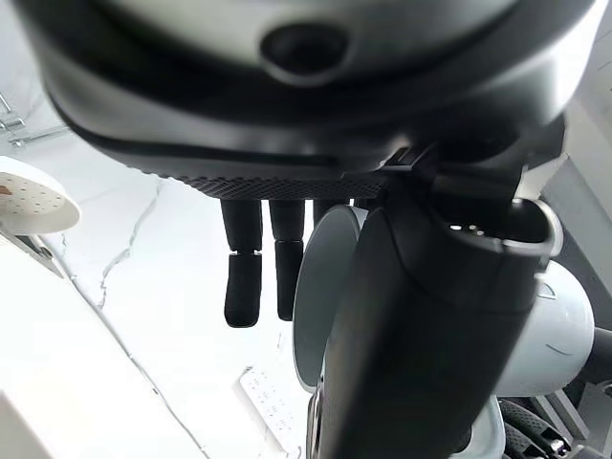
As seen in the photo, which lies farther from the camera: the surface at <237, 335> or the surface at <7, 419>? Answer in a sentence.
The surface at <237, 335> is more distant.
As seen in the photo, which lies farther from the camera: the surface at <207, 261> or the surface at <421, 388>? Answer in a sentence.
The surface at <207, 261> is more distant.
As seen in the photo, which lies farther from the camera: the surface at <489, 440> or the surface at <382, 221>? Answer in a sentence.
The surface at <489, 440> is more distant.
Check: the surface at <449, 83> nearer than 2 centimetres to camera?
no
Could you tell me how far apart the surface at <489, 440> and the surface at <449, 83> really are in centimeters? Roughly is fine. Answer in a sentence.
The distance is about 12 centimetres.
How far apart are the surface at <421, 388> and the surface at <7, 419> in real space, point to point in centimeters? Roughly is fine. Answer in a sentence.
It's about 22 centimetres.
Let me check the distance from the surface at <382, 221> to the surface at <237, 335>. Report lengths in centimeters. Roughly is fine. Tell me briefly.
Close to 72 centimetres.
